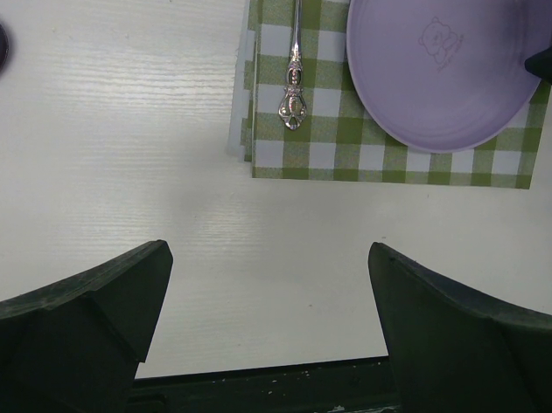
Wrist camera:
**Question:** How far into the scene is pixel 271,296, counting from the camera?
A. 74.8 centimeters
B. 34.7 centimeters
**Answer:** B. 34.7 centimeters

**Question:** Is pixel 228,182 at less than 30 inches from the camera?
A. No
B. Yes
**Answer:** B. Yes

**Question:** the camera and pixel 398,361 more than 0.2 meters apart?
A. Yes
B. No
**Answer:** B. No

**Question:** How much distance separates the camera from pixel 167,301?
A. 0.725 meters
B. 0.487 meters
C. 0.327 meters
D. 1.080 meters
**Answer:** C. 0.327 meters

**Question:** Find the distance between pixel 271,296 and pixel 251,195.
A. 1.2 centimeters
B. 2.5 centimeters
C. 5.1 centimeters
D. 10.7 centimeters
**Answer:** D. 10.7 centimeters

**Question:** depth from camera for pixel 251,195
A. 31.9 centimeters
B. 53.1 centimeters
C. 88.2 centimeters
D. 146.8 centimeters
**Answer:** A. 31.9 centimeters

